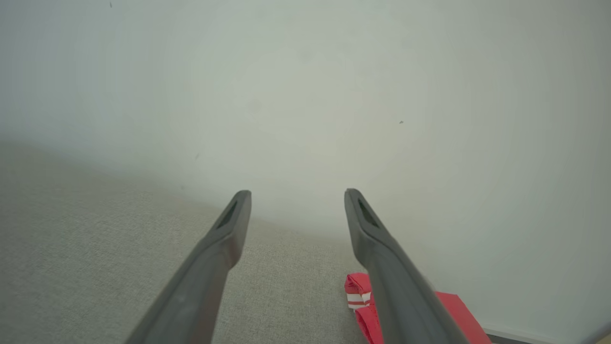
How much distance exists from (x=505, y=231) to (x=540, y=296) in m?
0.25

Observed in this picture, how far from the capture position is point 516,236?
0.52 m

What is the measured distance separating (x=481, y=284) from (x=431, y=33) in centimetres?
59.0

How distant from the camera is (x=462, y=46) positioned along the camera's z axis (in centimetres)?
37.9

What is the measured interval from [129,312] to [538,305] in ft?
2.88

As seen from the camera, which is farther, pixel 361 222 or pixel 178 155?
pixel 178 155

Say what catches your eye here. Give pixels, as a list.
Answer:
- garment [360,294]

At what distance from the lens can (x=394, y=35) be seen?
38.2 centimetres

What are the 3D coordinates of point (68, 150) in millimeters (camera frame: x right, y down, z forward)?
(-548, -90, 523)

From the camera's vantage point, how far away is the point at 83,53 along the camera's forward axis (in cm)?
43.1

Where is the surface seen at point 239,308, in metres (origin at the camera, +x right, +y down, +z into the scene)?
(-0.069, 0.123, 0.243)

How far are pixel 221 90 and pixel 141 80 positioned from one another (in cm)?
16.0

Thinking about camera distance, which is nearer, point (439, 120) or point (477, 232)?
point (439, 120)

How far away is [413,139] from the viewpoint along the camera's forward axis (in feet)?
1.48

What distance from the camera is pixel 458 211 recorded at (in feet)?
1.66

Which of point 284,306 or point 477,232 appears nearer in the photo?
point 284,306

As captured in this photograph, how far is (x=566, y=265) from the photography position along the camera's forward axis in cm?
52.8

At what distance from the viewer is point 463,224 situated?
517mm
